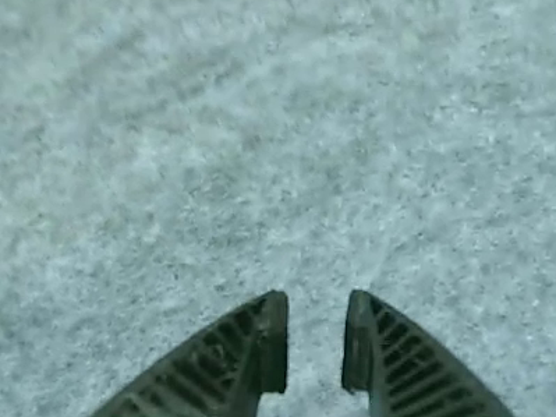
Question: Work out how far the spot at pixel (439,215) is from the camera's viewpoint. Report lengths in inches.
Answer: 6.1 in.

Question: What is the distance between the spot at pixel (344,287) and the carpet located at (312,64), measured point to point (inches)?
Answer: 2.3 in.

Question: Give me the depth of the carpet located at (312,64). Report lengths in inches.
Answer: 6.6 in.

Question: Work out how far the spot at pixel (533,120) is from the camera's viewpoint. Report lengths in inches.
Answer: 6.1 in.

